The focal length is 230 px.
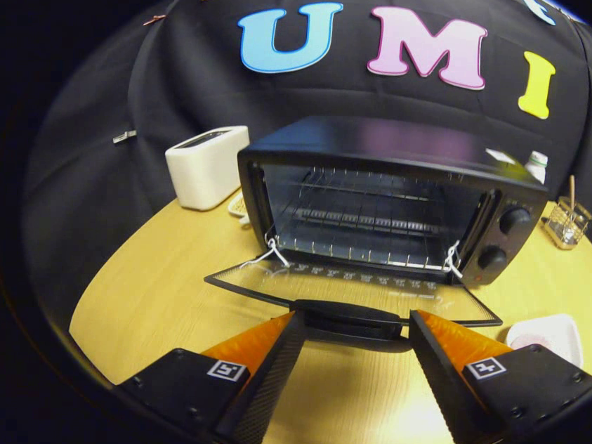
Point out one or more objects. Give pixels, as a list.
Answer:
- black toaster oven (396, 197)
- wooden table (150, 289)

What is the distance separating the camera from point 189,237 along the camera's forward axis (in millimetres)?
426

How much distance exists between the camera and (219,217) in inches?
18.26

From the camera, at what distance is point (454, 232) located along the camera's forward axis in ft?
0.777

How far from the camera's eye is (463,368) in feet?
0.176

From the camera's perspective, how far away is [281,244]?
314 mm

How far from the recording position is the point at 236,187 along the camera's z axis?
0.529 metres

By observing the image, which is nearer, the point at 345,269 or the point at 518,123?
the point at 345,269

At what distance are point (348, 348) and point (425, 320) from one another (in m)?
0.144

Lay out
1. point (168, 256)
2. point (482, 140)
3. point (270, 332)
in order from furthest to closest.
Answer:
point (168, 256) > point (482, 140) > point (270, 332)

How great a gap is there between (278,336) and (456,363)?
91 mm

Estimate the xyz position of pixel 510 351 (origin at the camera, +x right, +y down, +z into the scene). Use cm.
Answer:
(8.0, 6.4, 4.7)

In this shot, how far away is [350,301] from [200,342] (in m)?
0.209

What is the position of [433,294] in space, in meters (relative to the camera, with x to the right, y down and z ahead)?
(0.175, 0.113, 0.250)

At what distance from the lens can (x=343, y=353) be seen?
0.212 m

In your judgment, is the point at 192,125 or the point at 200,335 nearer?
the point at 200,335

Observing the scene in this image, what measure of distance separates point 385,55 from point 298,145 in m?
0.537

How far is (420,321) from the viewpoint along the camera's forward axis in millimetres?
110
